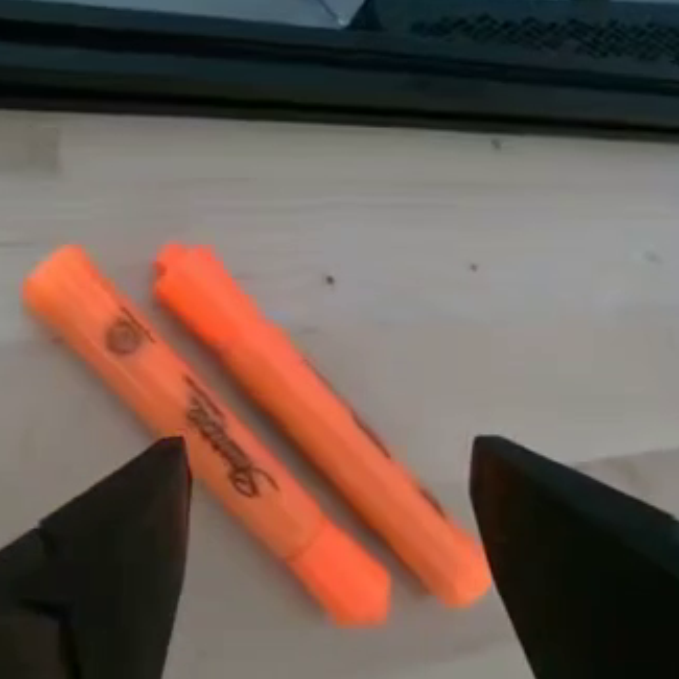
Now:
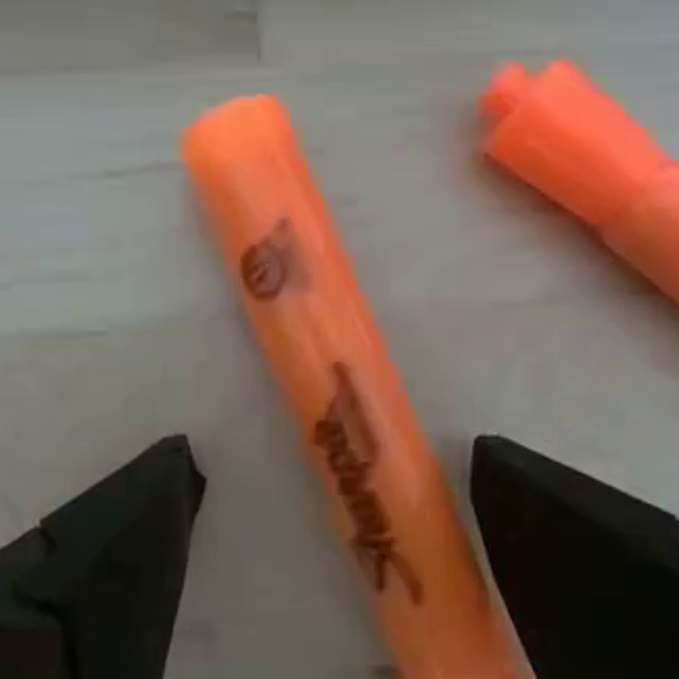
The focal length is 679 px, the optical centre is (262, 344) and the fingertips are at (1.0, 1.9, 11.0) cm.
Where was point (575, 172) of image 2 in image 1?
[204, 314]
